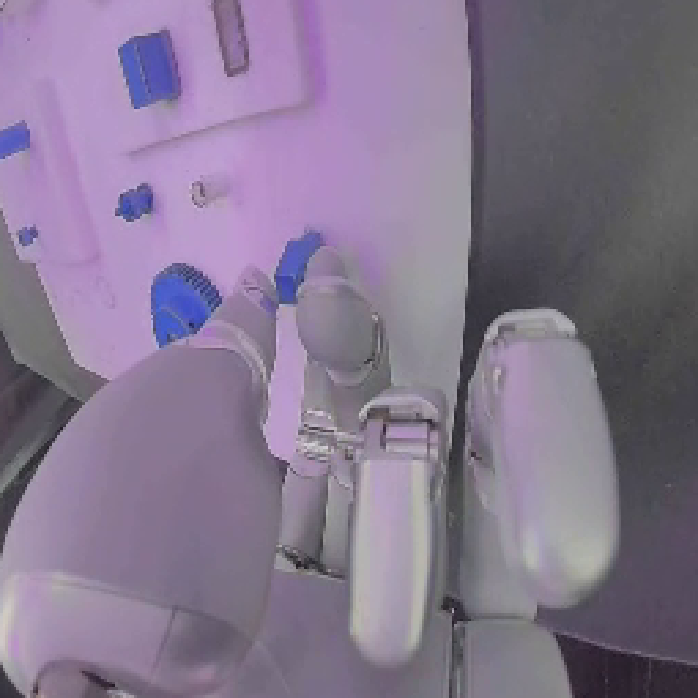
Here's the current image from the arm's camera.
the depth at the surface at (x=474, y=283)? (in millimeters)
134 millimeters
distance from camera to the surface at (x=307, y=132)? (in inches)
5.0 inches
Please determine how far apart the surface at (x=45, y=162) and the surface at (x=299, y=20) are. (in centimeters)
20.4 centimeters
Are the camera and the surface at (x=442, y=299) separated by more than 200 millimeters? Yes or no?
no
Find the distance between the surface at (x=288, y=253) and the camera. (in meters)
0.136 meters
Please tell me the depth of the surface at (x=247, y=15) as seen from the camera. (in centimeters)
10.4 centimeters
